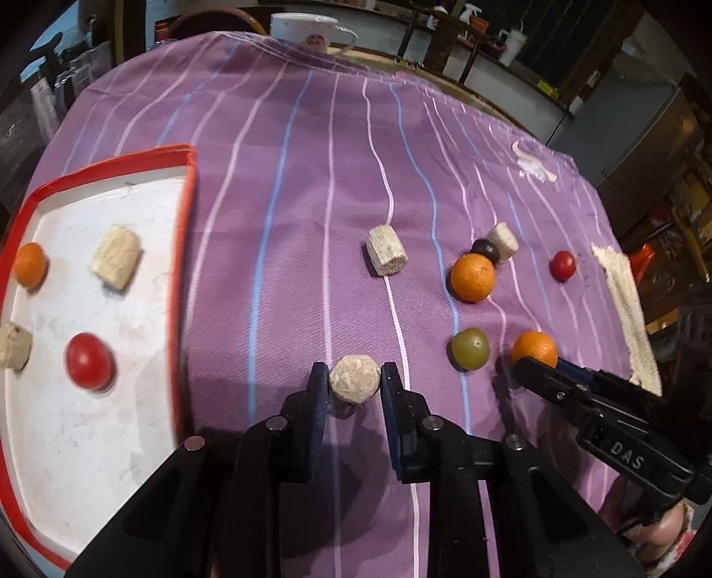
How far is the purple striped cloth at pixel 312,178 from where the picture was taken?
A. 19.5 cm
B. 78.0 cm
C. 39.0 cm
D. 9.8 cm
A
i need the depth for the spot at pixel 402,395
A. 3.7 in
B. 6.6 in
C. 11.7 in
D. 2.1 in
A
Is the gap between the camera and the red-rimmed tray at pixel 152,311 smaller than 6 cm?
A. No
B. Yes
A
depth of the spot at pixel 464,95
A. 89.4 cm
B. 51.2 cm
B
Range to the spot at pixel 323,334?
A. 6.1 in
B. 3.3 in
A
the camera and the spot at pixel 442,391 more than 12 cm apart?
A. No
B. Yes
B
